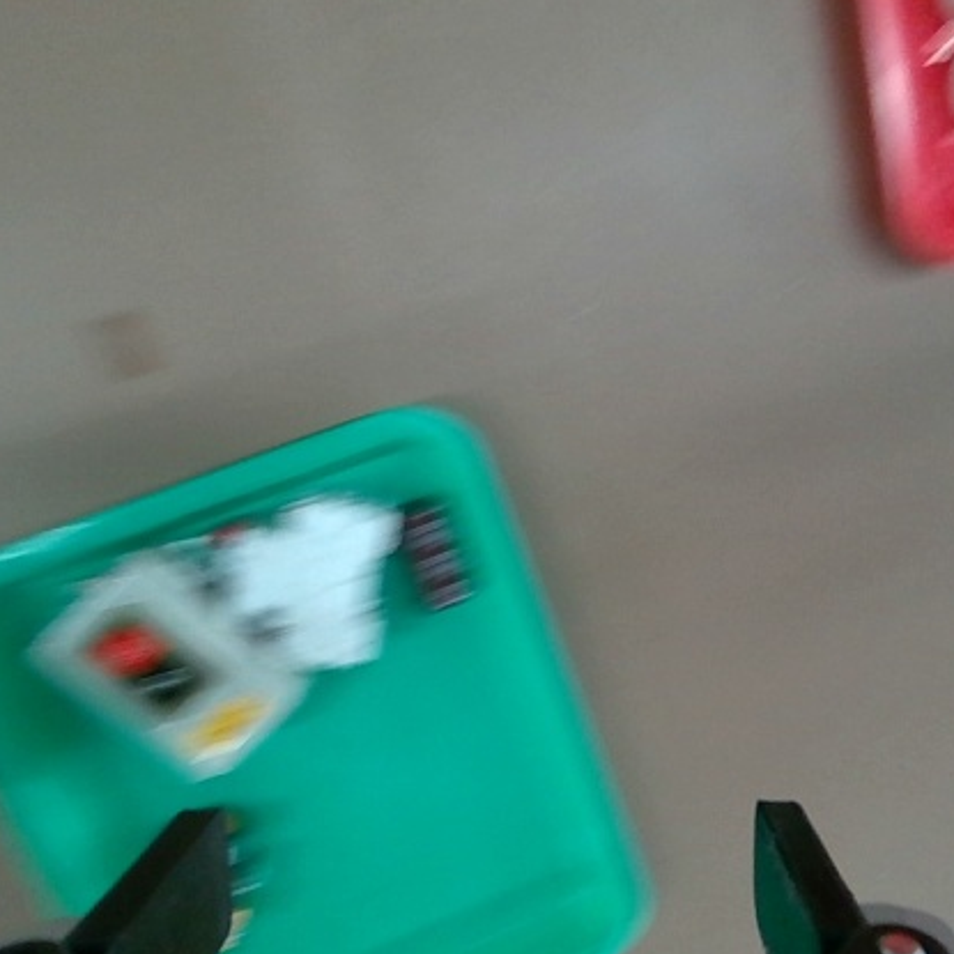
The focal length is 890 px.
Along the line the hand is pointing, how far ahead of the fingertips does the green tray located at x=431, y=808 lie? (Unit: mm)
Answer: 308
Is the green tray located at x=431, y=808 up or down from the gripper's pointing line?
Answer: down
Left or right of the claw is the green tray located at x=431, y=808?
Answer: left
